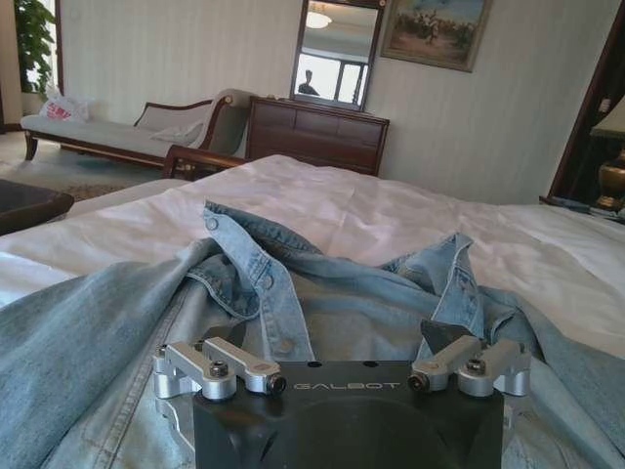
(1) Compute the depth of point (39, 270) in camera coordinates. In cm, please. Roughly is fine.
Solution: 47 cm
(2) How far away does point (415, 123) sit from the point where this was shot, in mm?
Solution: 3570 mm
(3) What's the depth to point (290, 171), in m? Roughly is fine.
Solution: 1.51 m
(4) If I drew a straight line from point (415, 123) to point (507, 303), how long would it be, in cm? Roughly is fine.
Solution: 333 cm
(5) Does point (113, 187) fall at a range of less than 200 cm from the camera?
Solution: nope
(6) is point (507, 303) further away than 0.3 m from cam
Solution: yep
